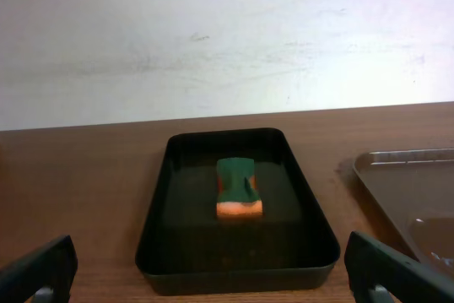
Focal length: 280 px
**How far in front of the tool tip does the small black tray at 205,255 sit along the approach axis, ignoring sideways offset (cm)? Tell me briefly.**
Something like 14.4 cm.

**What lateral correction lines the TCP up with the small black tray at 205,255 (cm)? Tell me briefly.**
Around 0.8 cm to the left.

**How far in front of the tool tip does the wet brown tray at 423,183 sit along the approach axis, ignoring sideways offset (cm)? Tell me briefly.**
About 24.2 cm along the axis.

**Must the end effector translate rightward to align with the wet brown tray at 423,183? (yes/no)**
yes

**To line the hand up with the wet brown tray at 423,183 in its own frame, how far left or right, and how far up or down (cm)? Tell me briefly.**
Shift 28.6 cm to the right and 12.9 cm down.

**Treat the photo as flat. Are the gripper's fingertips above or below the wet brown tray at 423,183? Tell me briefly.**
The gripper's fingertips appear below the wet brown tray at 423,183 in the photo.

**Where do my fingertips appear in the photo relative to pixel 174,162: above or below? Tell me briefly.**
In the photo, the fingertips are below pixel 174,162.

